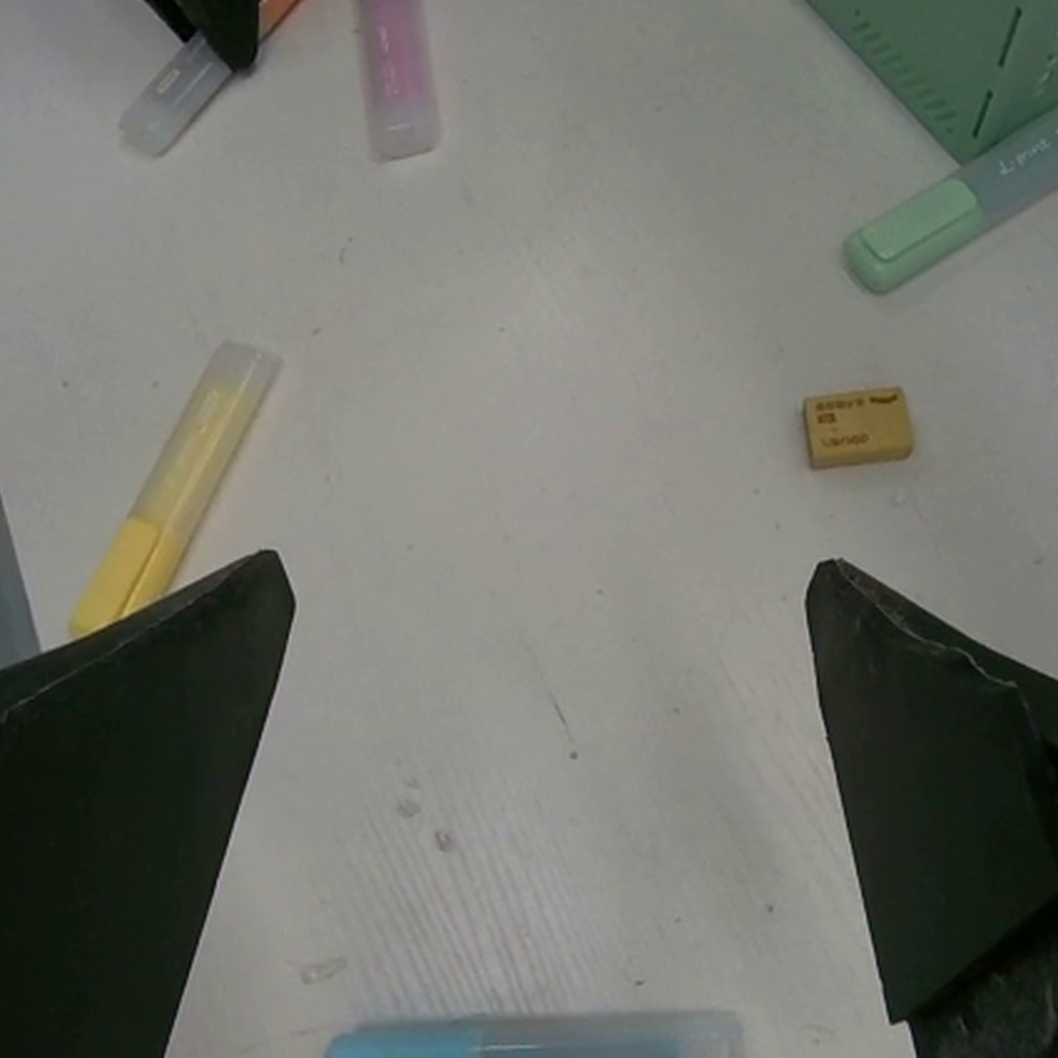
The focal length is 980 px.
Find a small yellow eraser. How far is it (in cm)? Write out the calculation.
Position in the image: (855, 429)
Opposite edges: (806, 434), (910, 421)
Size in the image = √((910 − 806)² + (434 − 421)²) = 105 px
True size ≈ 3.3 cm
Distance from the camera = focal length × true size / size in the image = 980 × 3.3 / 105 = 30.8 cm
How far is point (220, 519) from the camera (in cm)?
34.9
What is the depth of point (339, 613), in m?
0.331
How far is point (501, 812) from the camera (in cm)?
30.2
